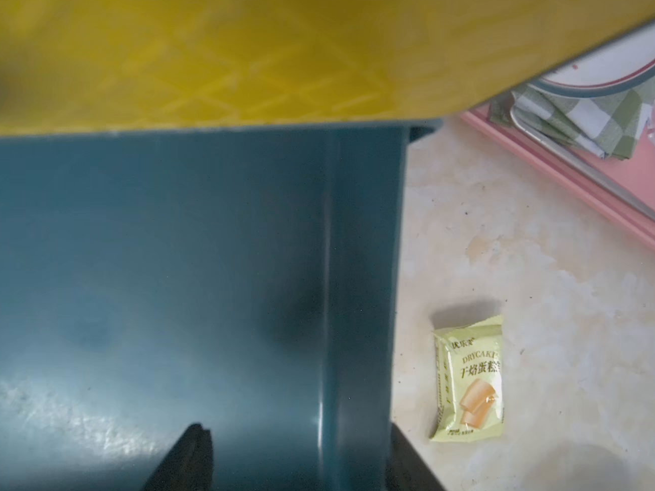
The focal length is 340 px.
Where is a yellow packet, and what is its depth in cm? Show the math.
Location: (469, 378)
Endpoints: (467, 325), (467, 441)
Size in the image = 441 - 325 = 116 px
Real size ≈ 7.7 cm
Depth = focal length × real size / size in the image = 340 × 7.7 / 116 = 22.6 cm
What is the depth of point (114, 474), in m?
0.132
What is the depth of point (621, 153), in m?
0.231
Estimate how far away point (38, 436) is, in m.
0.128
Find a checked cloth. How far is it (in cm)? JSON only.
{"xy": [584, 117], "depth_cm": 21.9}
